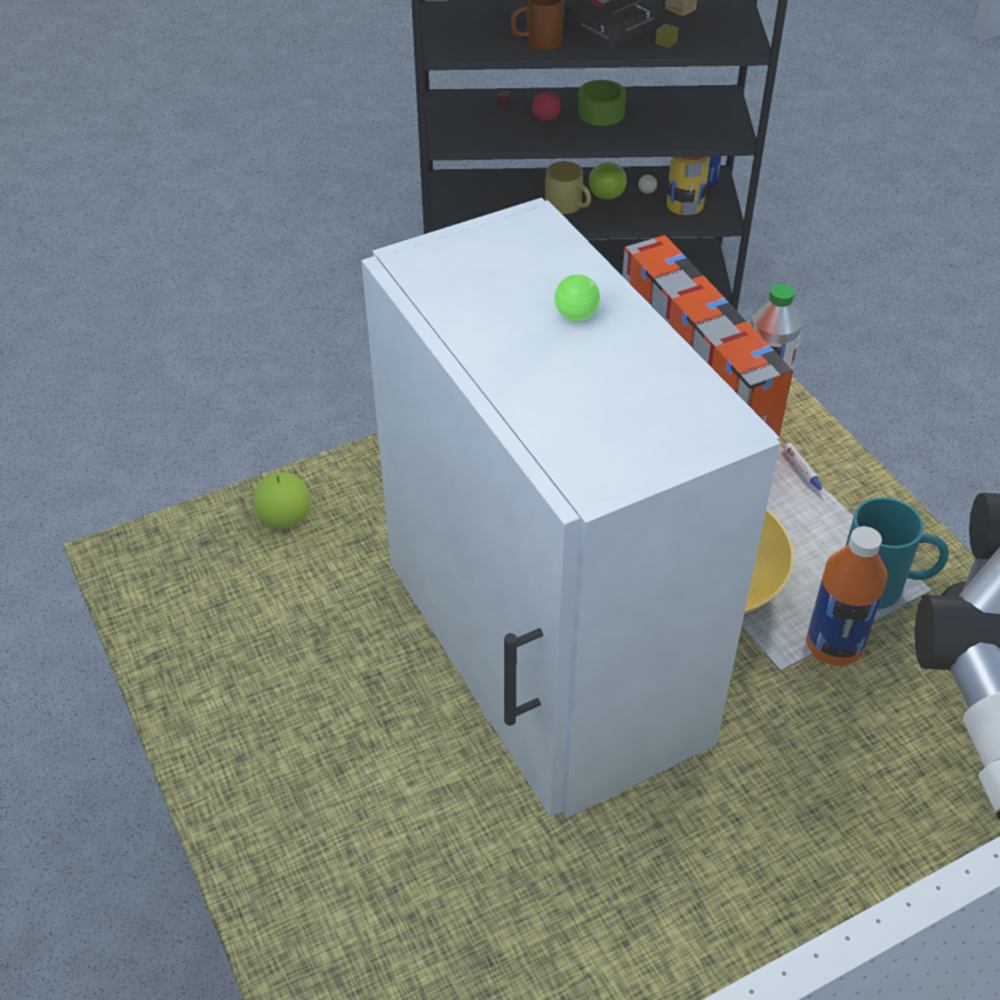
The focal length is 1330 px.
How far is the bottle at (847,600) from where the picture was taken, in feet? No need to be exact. In camera coordinates, the bottle at (847,600) has a depth of 4 ft.
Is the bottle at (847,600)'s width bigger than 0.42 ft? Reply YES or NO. NO
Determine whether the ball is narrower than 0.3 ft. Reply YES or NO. YES
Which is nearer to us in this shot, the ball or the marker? Of the two, the ball and the marker, the one nearest the camera is the ball.
